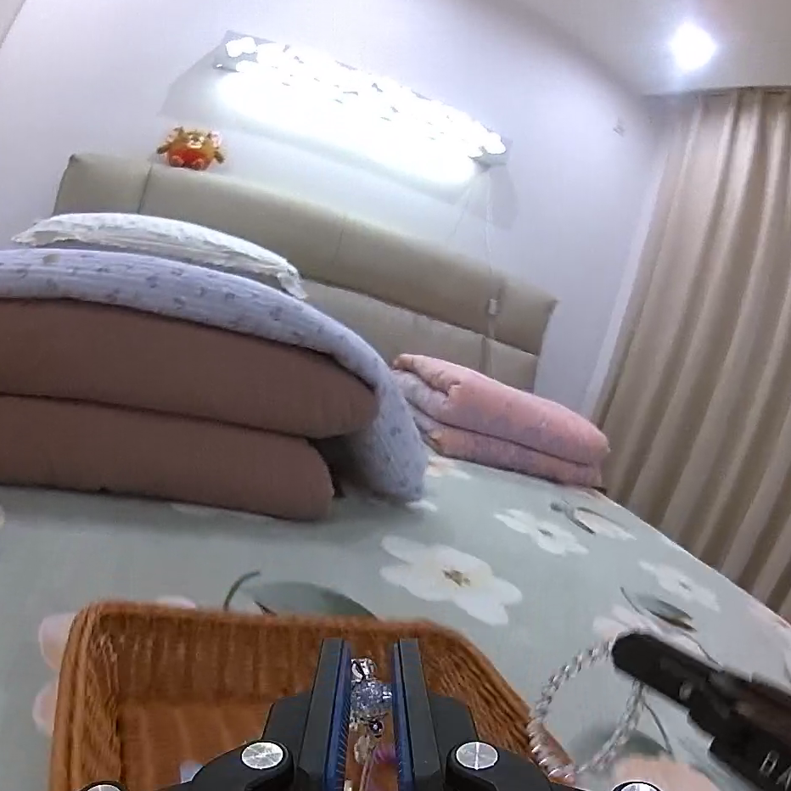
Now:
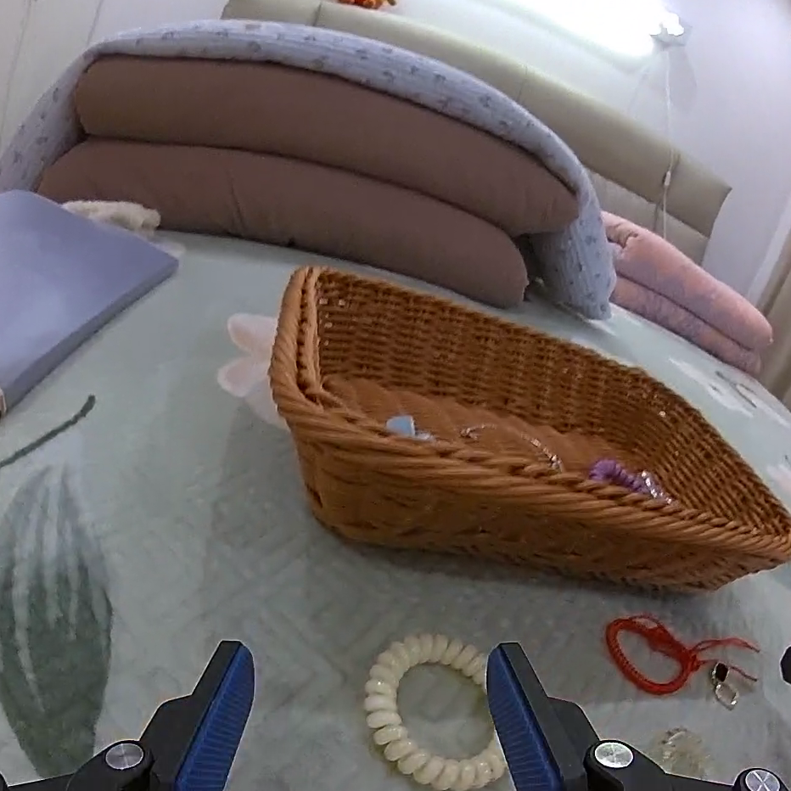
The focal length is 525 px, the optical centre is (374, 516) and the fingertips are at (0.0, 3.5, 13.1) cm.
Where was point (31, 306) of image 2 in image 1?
out of view
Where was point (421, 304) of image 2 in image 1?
[192, 625]
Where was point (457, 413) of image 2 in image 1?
[237, 721]
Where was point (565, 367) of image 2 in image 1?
[338, 644]
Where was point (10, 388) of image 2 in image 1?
out of view
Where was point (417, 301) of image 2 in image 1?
[188, 624]
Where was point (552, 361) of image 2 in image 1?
[324, 644]
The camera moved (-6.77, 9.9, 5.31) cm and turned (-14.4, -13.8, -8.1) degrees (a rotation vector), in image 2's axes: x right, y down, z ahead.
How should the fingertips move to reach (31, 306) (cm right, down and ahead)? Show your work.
In image 1: out of view, so can't triangulate
Depth ~ 23.3 cm
Right of the camera ~ -19.4 cm
Down from the camera ~ -11.9 cm
Offset = (right, down, depth) - fingertips = (-19.4, -11.9, 23.3) - (0.0, 3.5, 13.1) = (-19.4, -15.4, 10.2) cm
Between the fingers? no
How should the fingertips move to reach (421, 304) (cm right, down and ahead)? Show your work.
In image 1: (192, 625)
Lens distortion: too large to triangulate
Depth ~ 29.1 cm
Right of the camera ~ 2.7 cm
Down from the camera ~ -12.5 cm
Offset = (right, down, depth) - fingertips = (2.7, -12.5, 29.1) - (0.0, 3.5, 13.1) = (2.7, -16.0, 16.0) cm
Between the fingers? no
